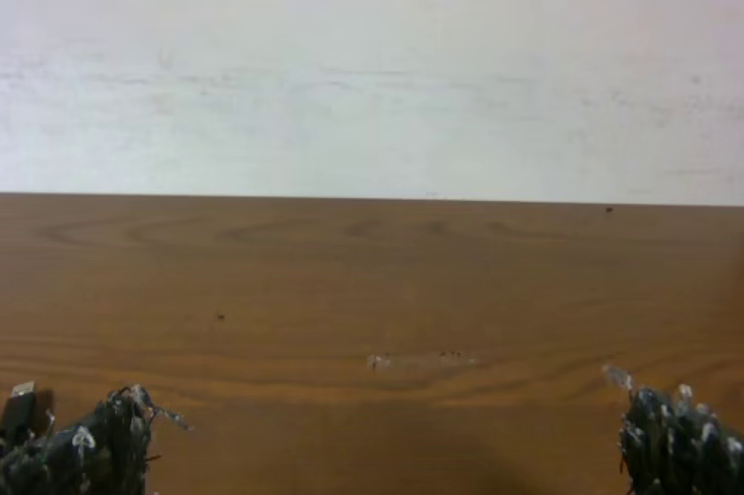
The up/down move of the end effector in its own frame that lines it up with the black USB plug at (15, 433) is 13.1 centimetres down.
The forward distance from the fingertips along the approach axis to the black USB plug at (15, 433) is 13.5 centimetres.
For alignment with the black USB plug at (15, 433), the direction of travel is left.
